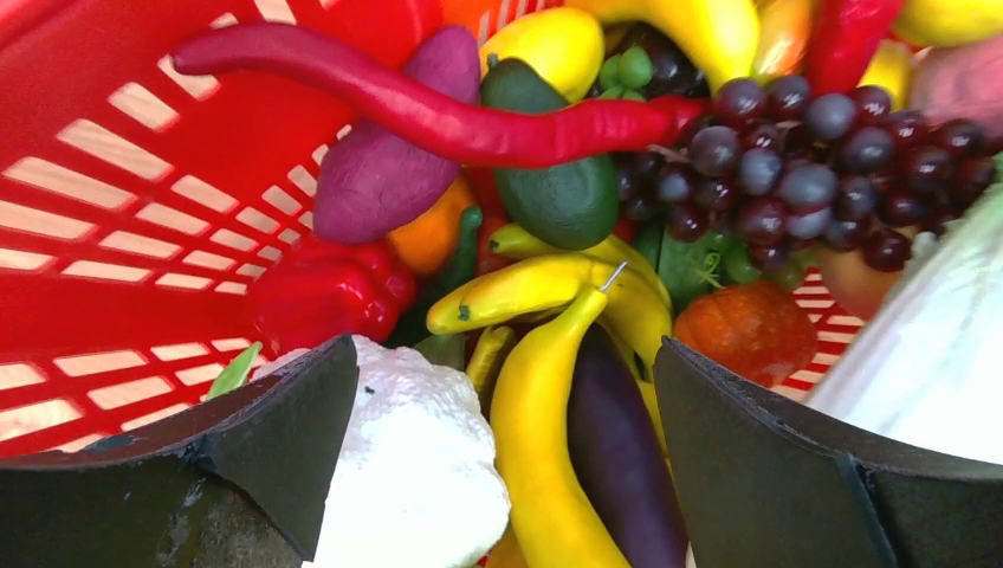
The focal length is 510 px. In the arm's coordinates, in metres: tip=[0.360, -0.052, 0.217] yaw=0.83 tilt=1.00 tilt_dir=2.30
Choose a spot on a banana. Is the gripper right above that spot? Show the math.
Banana: pixel (513, 243)
Going straight down, the gripper lands at: (467, 344)
Offset right in the picture ≈ 0.022 m
Offset up in the picture ≈ 0.054 m
Picture right, in the arm's axes = (cos(yaw), sin(yaw)) = (cos(0.83), sin(0.83)) = (0.675, 0.738)
Picture up, in the arm's axes = (-sin(yaw), cos(yaw)) = (-0.738, 0.675)
Move = offset right × picture right + offset up × picture up = 0.022 × (0.675, 0.738) + 0.054 × (-0.738, 0.675) = (-0.025, 0.053) m
Target = tip + move = (0.360, -0.052) + (-0.025, 0.053) = (0.335, 0.001) m
Length of the move = √((-0.025)² + 0.053²) = 0.059 m
Lined up (within 0.02 m)? 0.059 ≥ 0.02, so no
